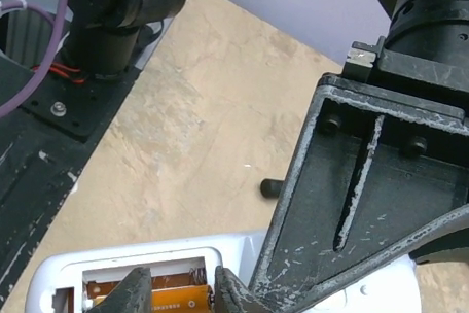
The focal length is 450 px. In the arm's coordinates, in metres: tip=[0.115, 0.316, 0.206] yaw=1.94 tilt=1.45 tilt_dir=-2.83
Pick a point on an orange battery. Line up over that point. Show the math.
Orange battery: at (179, 304)
Spot straight below the gripper: (175, 287)
Error right in the picture ~ 0.002 m
Error up in the picture ~ -0.006 m
Picture right, in the arm's axes = (cos(yaw), sin(yaw)) = (cos(1.94), sin(1.94)) = (-0.361, 0.933)
Picture up, in the arm's axes = (-sin(yaw), cos(yaw)) = (-0.933, -0.361)
Move = error right * picture right + error up * picture up = 0.002 * (-0.361, 0.933) + (-0.006) * (-0.933, -0.361) = (0.005, 0.004) m
Target = tip + move = (0.115, 0.316) + (0.005, 0.004) = (0.120, 0.320) m
Distance to move = sqrt(0.005**2 + 0.004**2) = 0.006 m
Lined up before the move (within 0.02 m)? 0.006 < 0.02, so yes
